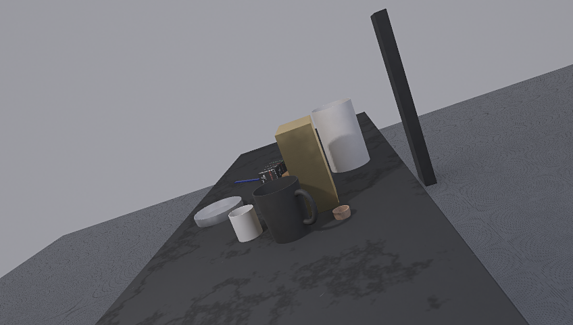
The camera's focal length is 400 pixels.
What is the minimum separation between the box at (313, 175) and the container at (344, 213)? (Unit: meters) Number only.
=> 0.036
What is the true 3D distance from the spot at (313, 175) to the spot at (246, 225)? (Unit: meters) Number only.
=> 0.162
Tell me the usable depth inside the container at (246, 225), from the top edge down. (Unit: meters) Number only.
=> 0.052
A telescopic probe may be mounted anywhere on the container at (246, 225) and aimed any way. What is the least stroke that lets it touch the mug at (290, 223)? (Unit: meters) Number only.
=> 0.042
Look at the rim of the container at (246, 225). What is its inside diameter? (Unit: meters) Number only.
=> 0.050
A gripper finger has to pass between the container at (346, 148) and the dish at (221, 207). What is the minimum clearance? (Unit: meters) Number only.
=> 0.241
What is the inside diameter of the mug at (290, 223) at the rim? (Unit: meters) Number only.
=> 0.084
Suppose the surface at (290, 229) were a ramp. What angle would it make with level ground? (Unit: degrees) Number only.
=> 85
